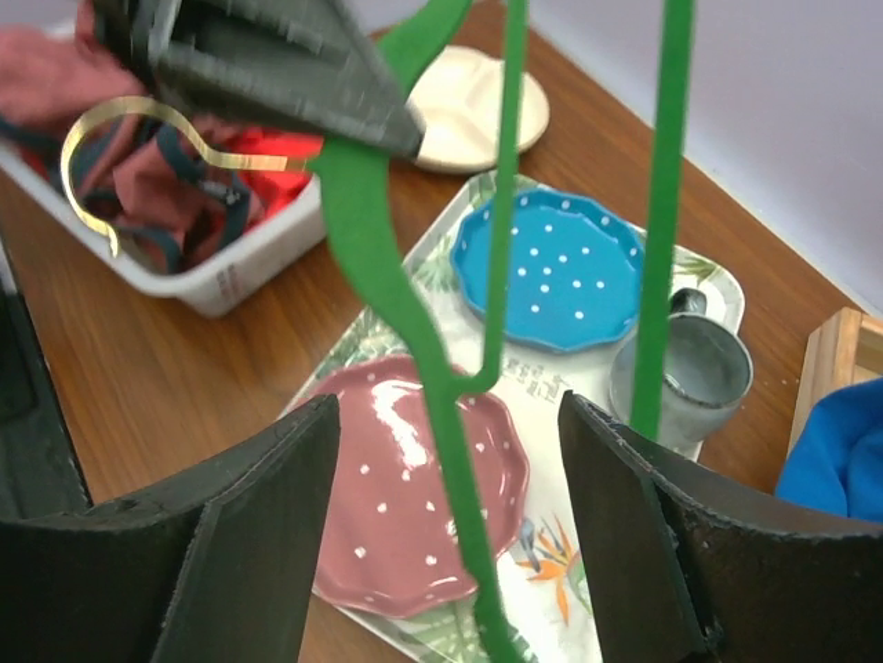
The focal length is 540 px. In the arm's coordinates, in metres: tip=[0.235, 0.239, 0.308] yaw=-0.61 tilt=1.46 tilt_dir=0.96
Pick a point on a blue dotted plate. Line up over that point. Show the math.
Blue dotted plate: at (577, 256)
Going straight down, the gripper lands at: (436, 471)
Offset right in the image ≈ 0.145 m
Offset up in the image ≈ 0.301 m
Image right, in the arm's axes = (cos(yaw), sin(yaw)) = (cos(-0.61), sin(-0.61)) = (0.820, -0.573)
Image up, in the arm's axes = (-sin(yaw), cos(yaw)) = (0.573, 0.820)
Move = offset right · image right + offset up · image up = 0.145 · (0.820, -0.573) + 0.301 · (0.573, 0.820) = (0.291, 0.164) m
New position = tip + move = (0.235, 0.239) + (0.291, 0.164) = (0.526, 0.403) m
Length of the move = √(0.291² + 0.164²) = 0.334 m
Already lined up (within 0.02 m)? 0.334 ≥ 0.02, so no
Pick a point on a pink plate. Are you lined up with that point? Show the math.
Pink plate: at (391, 553)
Going straight down, the gripper lands at: (436, 471)
Offset right in the image ≈ -0.022 m
Offset up in the image ≈ 0.018 m, after correcting for the viewing angle (in raw pixels, the point is below the landing spot)
Image right, in the arm's axes = (cos(yaw), sin(yaw)) = (cos(-0.61), sin(-0.61)) = (0.820, -0.573)
Image up, in the arm's axes = (-sin(yaw), cos(yaw)) = (0.573, 0.820)
Move = offset right · image right + offset up · image up = -0.022 · (0.820, -0.573) + 0.018 · (0.573, 0.820) = (-0.008, 0.027) m
New position = tip + move = (0.235, 0.239) + (-0.008, 0.027) = (0.227, 0.266) m
Length of the move = √((-0.008)² + 0.027²) = 0.028 m
Lined up (within 0.02 m)? 0.028 ≥ 0.02, so no
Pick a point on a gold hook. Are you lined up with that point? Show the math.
Gold hook: at (120, 107)
Going straight down, the gripper lands at: (436, 471)
Offset right in the image ≈ -0.249 m
Offset up in the image ≈ 0.311 m
Image right, in the arm's axes = (cos(yaw), sin(yaw)) = (cos(-0.61), sin(-0.61)) = (0.820, -0.573)
Image up, in the arm's axes = (-sin(yaw), cos(yaw)) = (0.573, 0.820)
Move = offset right · image right + offset up · image up = -0.249 · (0.820, -0.573) + 0.311 · (0.573, 0.820) = (-0.026, 0.398) m
New position = tip + move = (0.235, 0.239) + (-0.026, 0.398) = (0.209, 0.637) m
Length of the move = √((-0.026)² + 0.398²) = 0.399 m
Lined up (within 0.02 m)? 0.399 ≥ 0.02, so no
